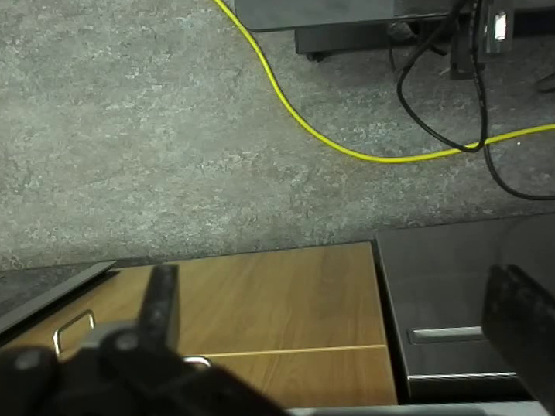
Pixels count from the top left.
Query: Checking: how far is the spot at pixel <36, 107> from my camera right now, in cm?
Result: 136.9 centimeters.
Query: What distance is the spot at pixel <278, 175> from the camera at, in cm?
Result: 131.1 centimeters.
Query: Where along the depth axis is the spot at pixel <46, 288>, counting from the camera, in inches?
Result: 41.1 inches.
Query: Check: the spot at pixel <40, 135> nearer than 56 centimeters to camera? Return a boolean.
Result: False
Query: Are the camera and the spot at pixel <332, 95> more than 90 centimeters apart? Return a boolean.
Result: True
